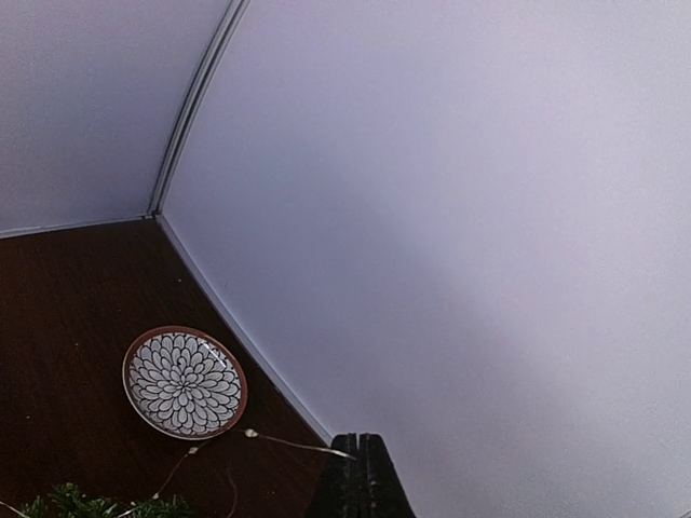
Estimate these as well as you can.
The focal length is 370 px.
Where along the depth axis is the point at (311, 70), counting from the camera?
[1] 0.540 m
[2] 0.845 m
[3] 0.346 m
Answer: [1] 0.540 m
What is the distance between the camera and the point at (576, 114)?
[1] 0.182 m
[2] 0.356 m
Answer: [2] 0.356 m
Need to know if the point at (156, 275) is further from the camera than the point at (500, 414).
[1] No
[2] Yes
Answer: [2] Yes
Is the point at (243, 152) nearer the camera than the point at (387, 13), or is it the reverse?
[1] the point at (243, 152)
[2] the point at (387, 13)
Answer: [2] the point at (387, 13)
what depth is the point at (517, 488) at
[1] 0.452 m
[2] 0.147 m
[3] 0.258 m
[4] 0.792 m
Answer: [1] 0.452 m
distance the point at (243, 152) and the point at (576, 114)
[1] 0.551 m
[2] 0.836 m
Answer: [1] 0.551 m
